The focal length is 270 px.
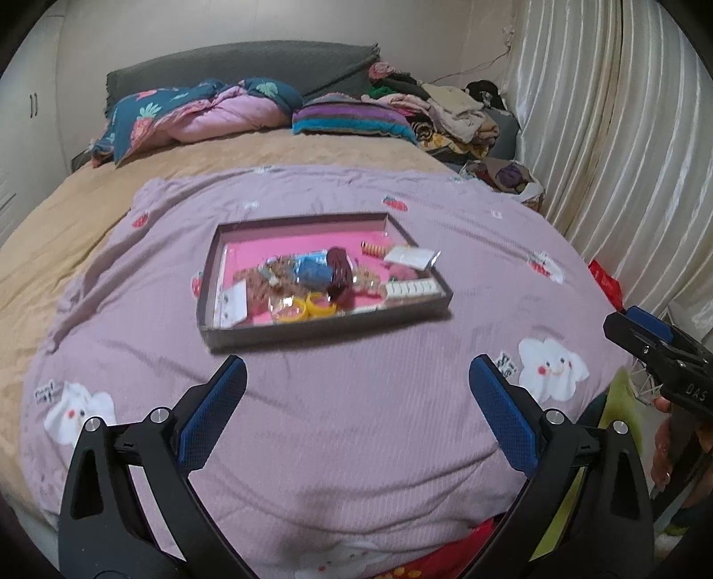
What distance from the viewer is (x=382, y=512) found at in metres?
0.175

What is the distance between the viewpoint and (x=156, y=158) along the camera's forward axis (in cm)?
86.2

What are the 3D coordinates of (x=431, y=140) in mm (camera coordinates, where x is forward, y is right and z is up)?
(1611, 502, 965)

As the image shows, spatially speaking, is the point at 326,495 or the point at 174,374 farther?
the point at 174,374

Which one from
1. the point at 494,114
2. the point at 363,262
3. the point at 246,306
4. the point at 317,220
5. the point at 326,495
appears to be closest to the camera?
the point at 326,495

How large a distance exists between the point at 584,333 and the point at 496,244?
25.9cm

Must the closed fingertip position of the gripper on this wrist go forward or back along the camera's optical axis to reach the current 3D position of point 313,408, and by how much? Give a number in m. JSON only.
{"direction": "forward", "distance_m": 0.112}

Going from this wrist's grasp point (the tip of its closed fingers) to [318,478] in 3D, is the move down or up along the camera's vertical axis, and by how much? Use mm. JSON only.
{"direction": "down", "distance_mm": 131}

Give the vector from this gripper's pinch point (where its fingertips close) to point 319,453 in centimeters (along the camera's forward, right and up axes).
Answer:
(7.9, -3.3, -11.5)

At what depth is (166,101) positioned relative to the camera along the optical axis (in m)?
0.823

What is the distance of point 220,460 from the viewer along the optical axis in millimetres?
186

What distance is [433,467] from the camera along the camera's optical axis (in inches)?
8.07

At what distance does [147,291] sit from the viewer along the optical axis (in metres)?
0.315

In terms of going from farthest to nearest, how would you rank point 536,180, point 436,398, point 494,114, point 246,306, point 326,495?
1. point 494,114
2. point 536,180
3. point 246,306
4. point 436,398
5. point 326,495

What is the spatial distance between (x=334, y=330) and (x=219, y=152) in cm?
94.6

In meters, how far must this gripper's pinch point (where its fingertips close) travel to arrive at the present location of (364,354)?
0.173

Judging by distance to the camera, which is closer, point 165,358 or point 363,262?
point 165,358

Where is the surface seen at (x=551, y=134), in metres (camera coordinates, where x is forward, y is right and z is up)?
(1.306, 1.324, 1.016)

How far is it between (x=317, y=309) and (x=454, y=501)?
0.265 meters

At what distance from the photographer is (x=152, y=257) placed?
36.3 centimetres

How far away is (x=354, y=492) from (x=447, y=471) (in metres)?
0.090

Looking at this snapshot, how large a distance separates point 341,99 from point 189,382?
1461 mm

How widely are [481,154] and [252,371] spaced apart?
2.057 m

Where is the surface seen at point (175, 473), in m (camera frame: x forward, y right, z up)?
(0.043, -0.043, -0.045)

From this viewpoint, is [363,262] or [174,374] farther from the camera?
[363,262]

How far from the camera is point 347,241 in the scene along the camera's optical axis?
463 mm

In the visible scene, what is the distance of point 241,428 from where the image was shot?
0.706 ft
